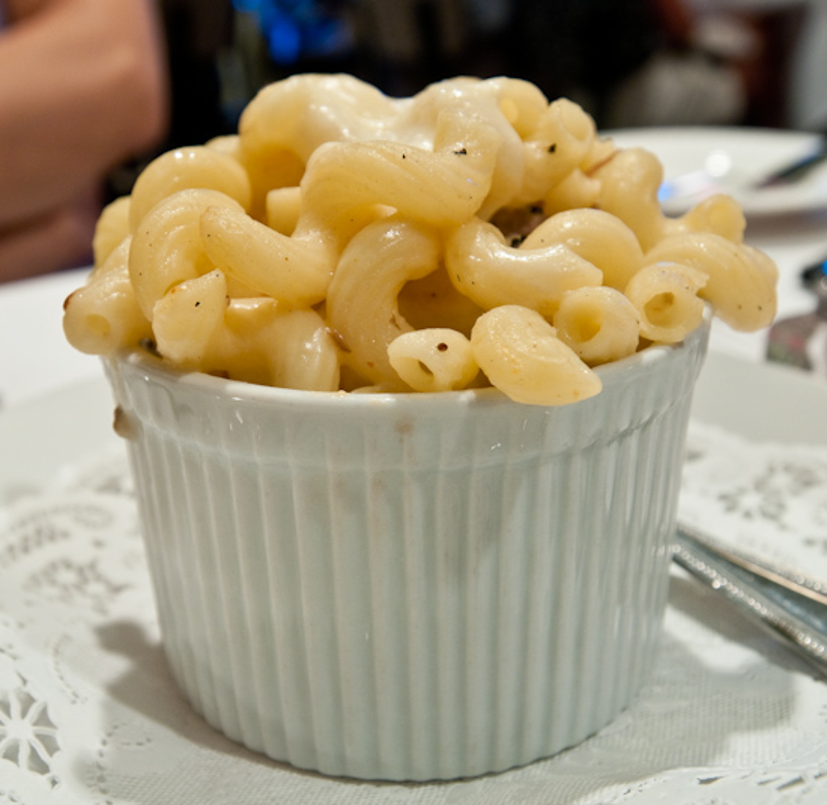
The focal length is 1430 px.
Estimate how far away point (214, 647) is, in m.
0.23
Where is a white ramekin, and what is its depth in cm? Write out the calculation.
Position in the image: (409, 560)
Endpoints: (152, 560), (666, 560)
Size in pixels = 666 - 152 = 514 px
Physical size: about 7.8 cm
Distance from the camera = focal length * physical size / size in pixels = 1430 * 7.8 / 514 = 21.7 cm
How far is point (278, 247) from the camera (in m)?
0.20
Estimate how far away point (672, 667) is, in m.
0.25
